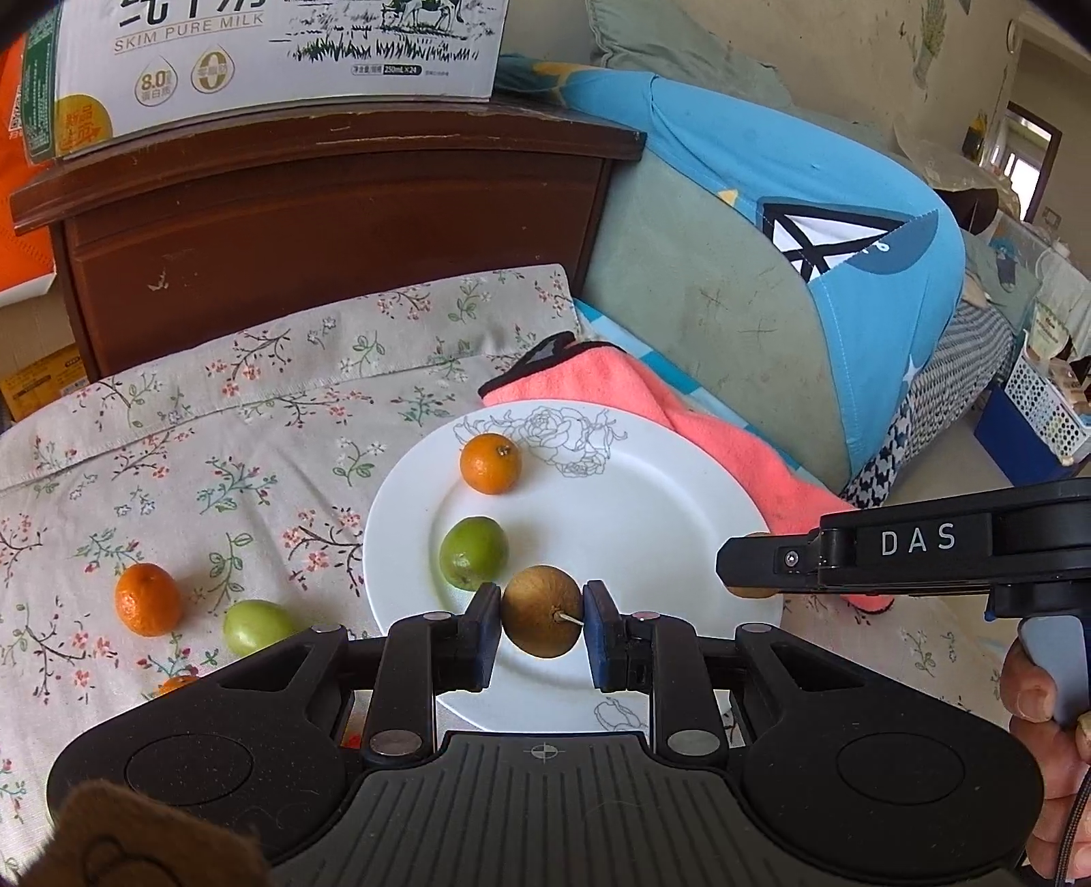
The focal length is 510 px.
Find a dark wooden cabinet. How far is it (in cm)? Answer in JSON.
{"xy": [328, 224], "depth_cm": 29.6}
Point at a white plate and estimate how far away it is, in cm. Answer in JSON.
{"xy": [655, 518], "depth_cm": 26.7}
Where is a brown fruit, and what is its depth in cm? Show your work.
Location: (539, 608)
Edges: (542, 565), (542, 658)
Size in pixels = 658 − 565 = 93 px
Physical size ≈ 2.7 cm
Distance from the camera = focal length × physical size ÷ size in pixels = 510 × 2.7 ÷ 93 = 14.8 cm
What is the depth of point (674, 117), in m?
0.35
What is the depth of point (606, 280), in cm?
47.9
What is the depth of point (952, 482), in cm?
99.9
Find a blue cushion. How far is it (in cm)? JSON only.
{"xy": [819, 205], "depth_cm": 28.3}
